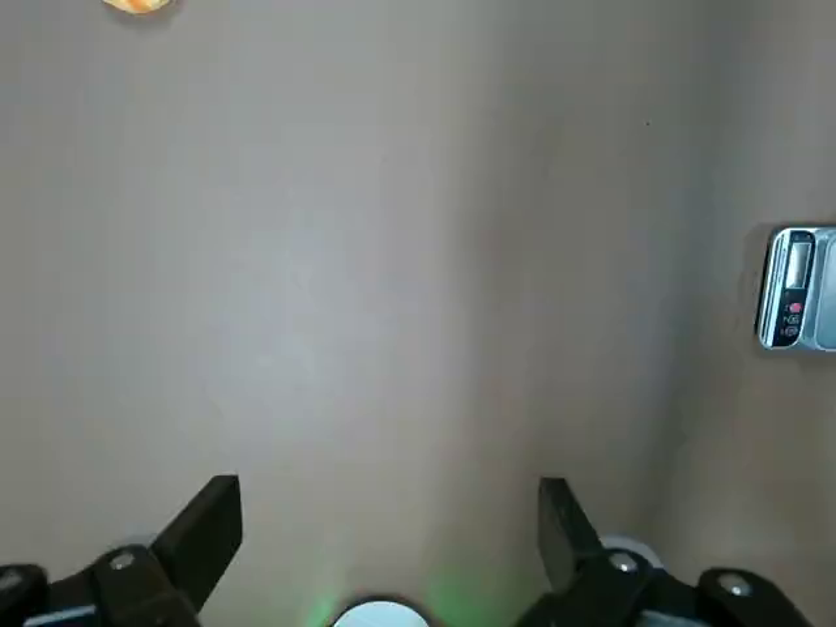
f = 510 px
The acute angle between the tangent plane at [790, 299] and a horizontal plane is 1 degree.
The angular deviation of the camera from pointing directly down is 12 degrees.
